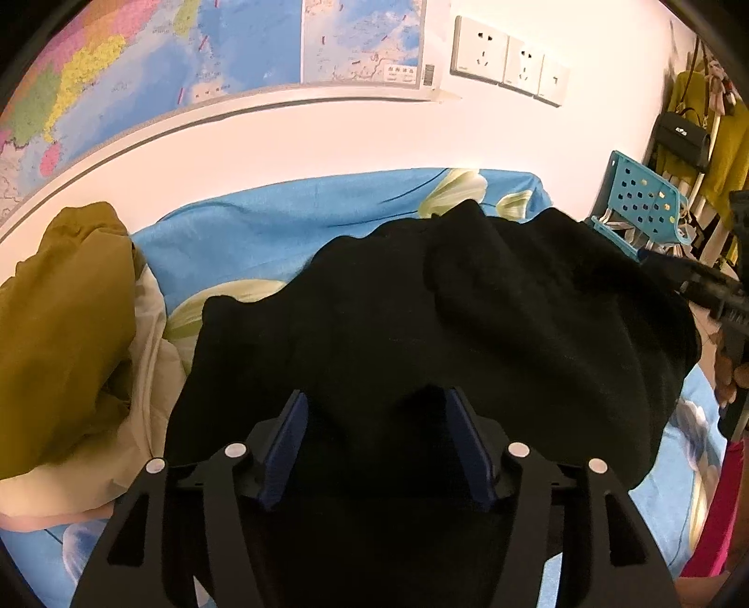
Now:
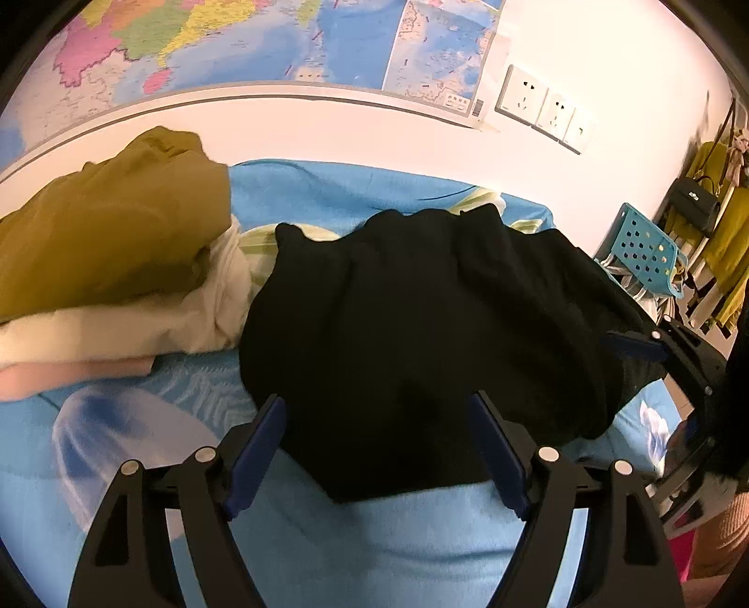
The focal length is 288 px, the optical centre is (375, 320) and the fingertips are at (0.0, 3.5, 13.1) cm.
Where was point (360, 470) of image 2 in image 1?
out of view
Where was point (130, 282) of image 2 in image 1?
[58, 439]
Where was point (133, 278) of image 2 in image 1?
[57, 437]
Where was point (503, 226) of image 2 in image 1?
[489, 227]
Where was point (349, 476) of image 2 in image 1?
out of view
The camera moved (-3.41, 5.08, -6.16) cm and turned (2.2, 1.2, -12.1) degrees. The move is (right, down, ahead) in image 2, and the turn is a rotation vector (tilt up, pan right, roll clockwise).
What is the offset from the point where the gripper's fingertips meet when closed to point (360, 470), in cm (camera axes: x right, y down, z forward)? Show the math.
In image 1: out of view, so can't triangulate
Depth ≈ 12.9 cm
Right of the camera ≈ -0.7 cm
Down from the camera ≈ 7.5 cm
Offset = (right, down, depth) − fingertips = (-0.7, 7.5, 12.9) − (0.0, 3.5, 13.1) = (-0.7, 4.0, -0.2) cm
Would the fingertips close on that exact spot? no
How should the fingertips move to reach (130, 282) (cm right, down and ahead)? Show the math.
In image 1: (58, 439)
Lens distortion: too large to triangulate
Depth ≈ 12.1 cm
Right of the camera ≈ -14.2 cm
Down from the camera ≈ -2.2 cm
Offset = (right, down, depth) − fingertips = (-14.2, -2.2, 12.1) − (0.0, 3.5, 13.1) = (-14.2, -5.7, -1.0) cm
Would the fingertips close on that exact spot? no
